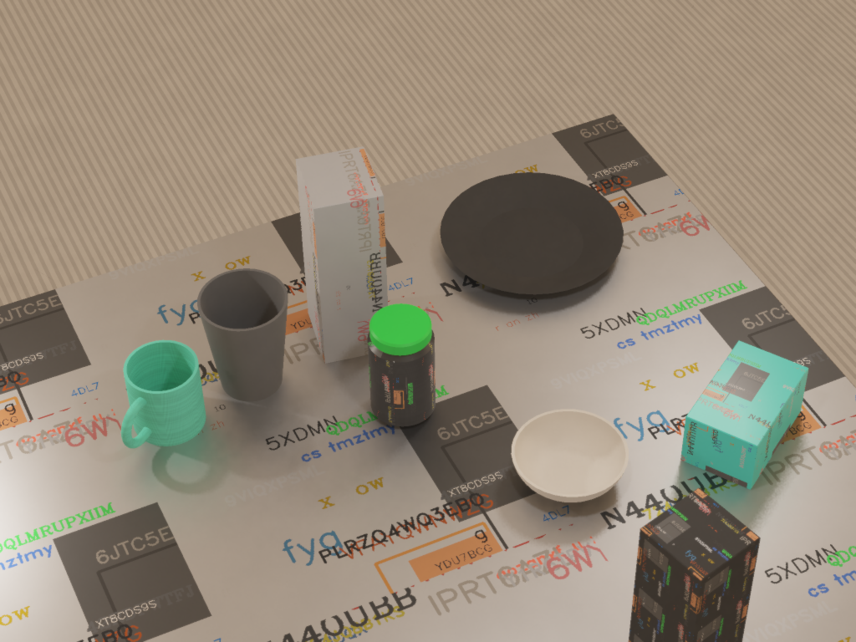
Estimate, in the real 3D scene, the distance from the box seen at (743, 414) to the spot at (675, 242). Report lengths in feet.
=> 1 ft
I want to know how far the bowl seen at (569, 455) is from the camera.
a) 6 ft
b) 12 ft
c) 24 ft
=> a
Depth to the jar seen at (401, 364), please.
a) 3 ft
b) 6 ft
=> b
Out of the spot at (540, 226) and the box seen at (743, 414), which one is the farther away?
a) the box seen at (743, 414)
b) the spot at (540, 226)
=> b
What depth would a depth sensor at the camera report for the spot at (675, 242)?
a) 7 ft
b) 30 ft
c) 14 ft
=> a
